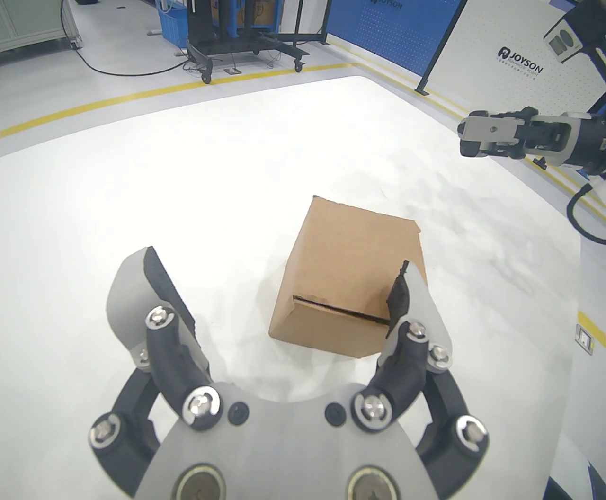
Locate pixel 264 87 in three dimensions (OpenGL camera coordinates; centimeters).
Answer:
(-19.9, 133.5, -177.2)

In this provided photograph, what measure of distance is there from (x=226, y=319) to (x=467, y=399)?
0.724ft

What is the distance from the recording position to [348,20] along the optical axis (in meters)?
2.48

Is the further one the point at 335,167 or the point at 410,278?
the point at 335,167

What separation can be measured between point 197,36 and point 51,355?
233.9 centimetres

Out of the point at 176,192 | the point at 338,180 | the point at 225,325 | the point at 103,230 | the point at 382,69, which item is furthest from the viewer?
the point at 382,69

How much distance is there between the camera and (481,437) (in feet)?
0.19

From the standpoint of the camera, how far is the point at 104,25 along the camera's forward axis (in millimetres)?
2106

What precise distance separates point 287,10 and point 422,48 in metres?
1.48

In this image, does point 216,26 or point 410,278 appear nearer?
point 410,278

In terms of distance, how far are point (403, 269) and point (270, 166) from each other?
232 mm

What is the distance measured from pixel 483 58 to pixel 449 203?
2.75m

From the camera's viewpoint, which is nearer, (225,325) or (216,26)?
(225,325)

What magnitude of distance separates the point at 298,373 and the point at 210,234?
0.15 meters

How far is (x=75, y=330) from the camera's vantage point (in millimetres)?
157

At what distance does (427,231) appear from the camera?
290 millimetres

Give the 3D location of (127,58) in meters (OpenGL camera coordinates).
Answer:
(-1.337, 1.610, -1.718)

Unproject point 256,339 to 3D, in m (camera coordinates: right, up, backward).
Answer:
(-0.027, -0.069, -0.180)

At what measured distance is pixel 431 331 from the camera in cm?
8.5

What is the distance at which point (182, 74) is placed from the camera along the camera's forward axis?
1.69 meters

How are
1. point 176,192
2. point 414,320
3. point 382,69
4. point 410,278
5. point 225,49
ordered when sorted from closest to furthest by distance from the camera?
point 414,320 < point 410,278 < point 176,192 < point 225,49 < point 382,69

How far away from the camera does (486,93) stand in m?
1.98

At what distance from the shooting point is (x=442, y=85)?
2220 mm
